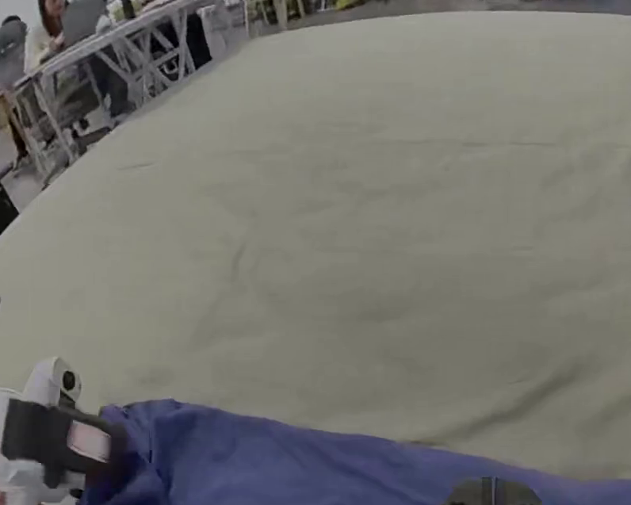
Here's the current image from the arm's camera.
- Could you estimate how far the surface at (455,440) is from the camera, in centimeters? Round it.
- around 27 cm
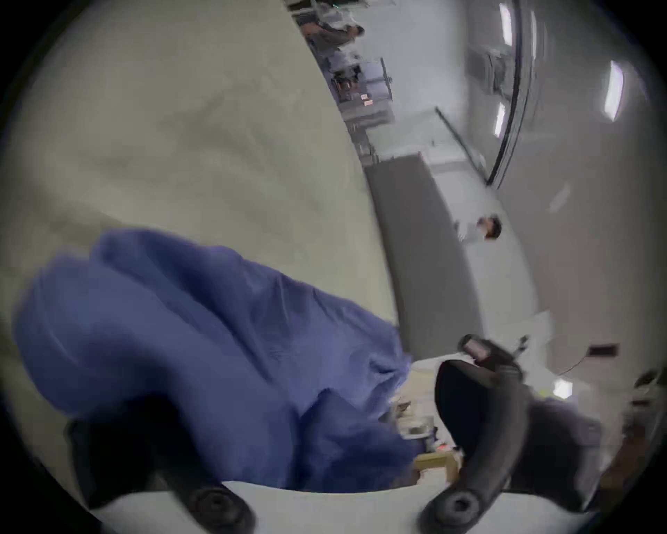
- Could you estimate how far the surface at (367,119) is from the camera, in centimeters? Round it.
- around 516 cm
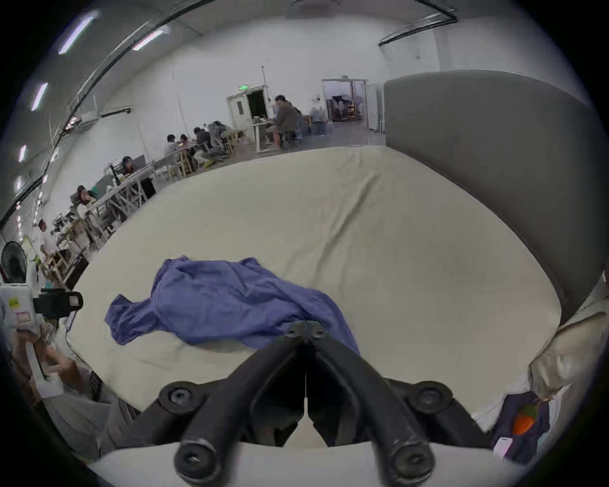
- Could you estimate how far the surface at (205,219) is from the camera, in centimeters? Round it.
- around 59 cm
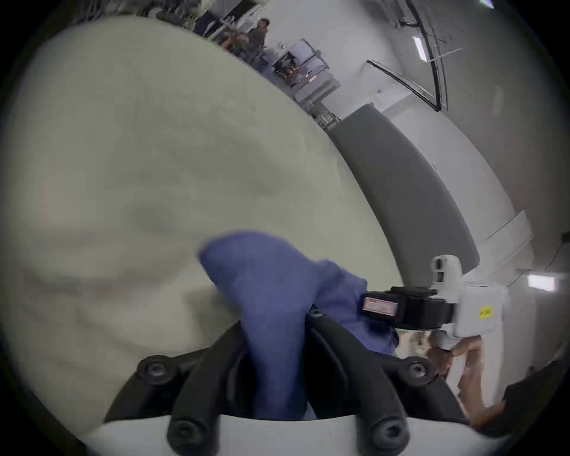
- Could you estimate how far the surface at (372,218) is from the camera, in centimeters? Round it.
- around 84 cm
